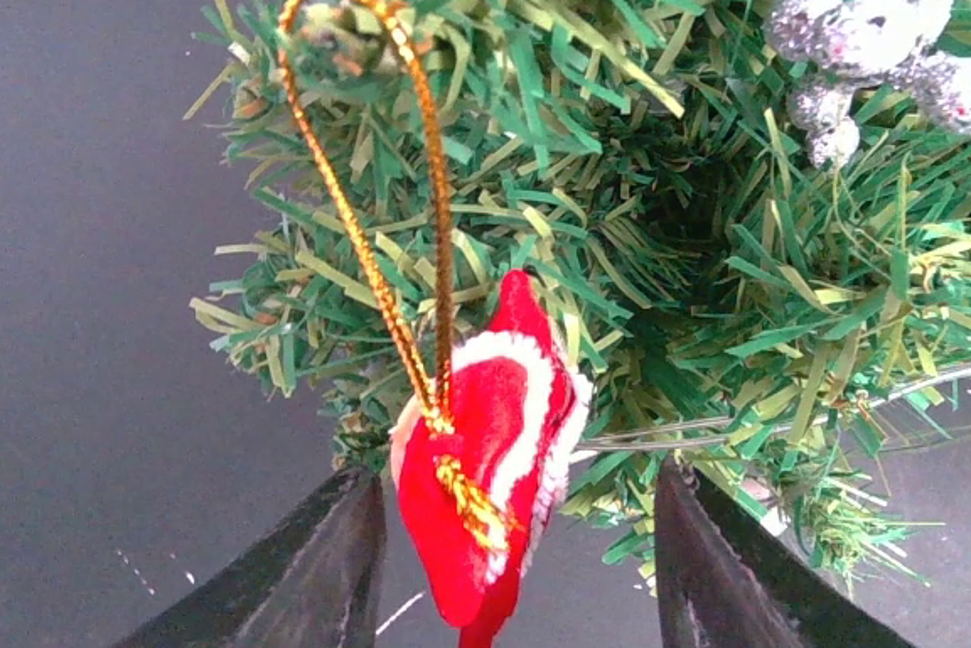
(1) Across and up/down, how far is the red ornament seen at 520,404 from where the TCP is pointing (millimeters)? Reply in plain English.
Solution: Getting the TCP in line with the red ornament seen at 520,404 takes 1 millimetre left and 25 millimetres up.
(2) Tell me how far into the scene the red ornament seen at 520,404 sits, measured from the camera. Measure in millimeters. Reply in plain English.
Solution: In camera coordinates, the red ornament seen at 520,404 has a depth of 76 millimetres.
